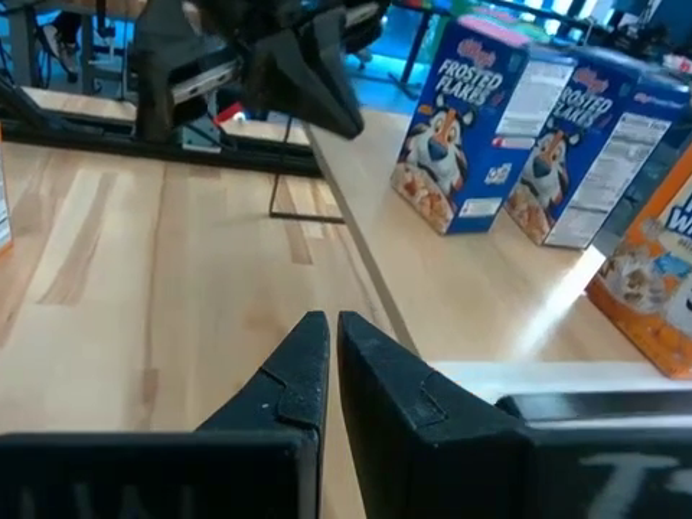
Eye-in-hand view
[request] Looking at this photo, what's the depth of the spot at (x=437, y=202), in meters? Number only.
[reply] 0.325
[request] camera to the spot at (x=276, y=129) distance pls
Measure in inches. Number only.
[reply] 30.3
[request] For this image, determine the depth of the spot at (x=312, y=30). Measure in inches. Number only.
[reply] 11.5
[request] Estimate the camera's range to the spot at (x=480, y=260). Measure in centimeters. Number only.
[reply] 31.1
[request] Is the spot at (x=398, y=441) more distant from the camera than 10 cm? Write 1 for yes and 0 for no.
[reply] 0
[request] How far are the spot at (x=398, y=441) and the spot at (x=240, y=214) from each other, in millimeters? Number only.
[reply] 509
